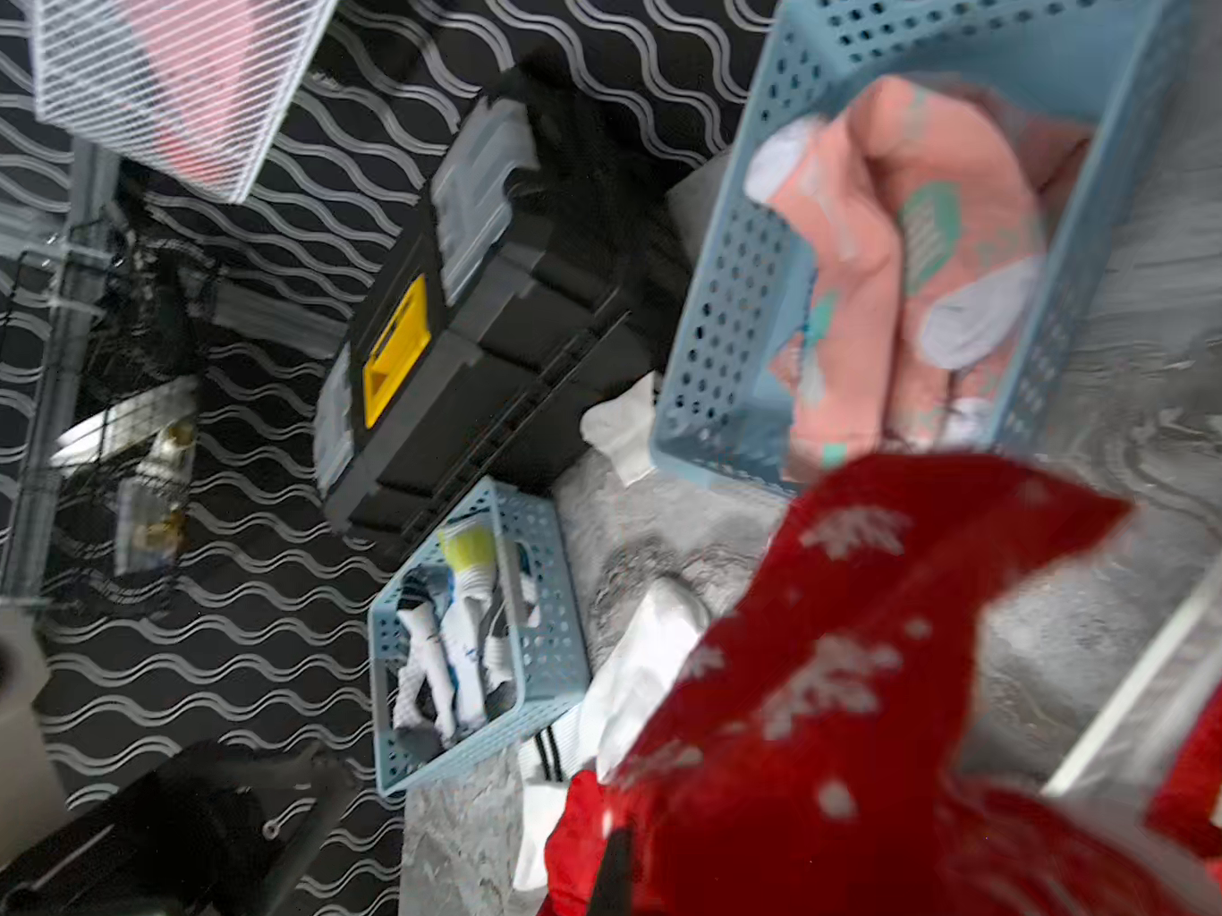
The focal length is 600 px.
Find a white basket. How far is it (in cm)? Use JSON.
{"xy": [165, 75], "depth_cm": 34.7}
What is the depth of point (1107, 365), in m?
0.300
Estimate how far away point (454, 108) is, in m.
0.516
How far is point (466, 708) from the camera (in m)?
0.601
